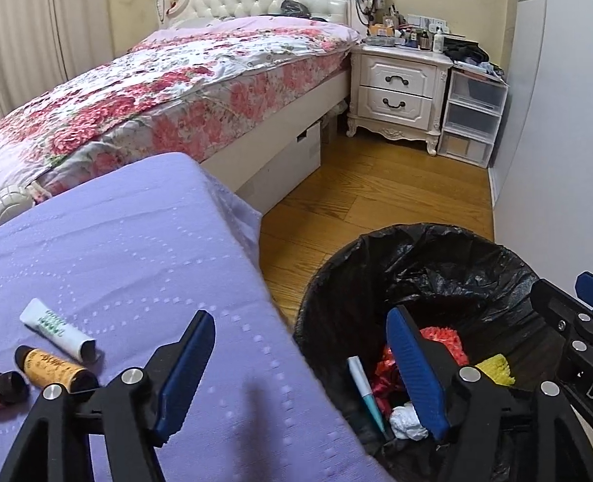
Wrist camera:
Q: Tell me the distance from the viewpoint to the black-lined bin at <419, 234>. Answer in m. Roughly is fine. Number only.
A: 0.31
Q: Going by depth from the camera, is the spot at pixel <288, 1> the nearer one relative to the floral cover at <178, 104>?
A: no
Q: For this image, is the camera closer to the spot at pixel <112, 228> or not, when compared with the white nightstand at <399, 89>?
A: yes
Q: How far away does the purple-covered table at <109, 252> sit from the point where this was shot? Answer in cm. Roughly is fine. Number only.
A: 20
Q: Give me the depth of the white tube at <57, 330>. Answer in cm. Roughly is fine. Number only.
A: 14
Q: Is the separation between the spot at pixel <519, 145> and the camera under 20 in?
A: no
